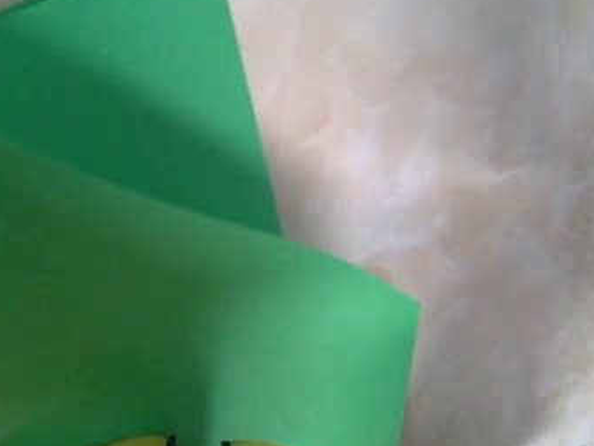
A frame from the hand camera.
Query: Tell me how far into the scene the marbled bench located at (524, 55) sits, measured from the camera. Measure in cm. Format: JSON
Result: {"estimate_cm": 16.7}
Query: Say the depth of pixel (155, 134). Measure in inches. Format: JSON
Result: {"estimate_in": 3.7}
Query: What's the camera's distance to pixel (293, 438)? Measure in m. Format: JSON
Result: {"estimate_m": 0.126}
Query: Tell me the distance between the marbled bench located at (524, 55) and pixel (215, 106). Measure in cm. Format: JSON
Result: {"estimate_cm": 9.4}
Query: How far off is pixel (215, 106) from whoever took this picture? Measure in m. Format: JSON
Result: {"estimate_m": 0.101}
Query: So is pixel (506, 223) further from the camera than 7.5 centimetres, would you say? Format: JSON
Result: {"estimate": true}
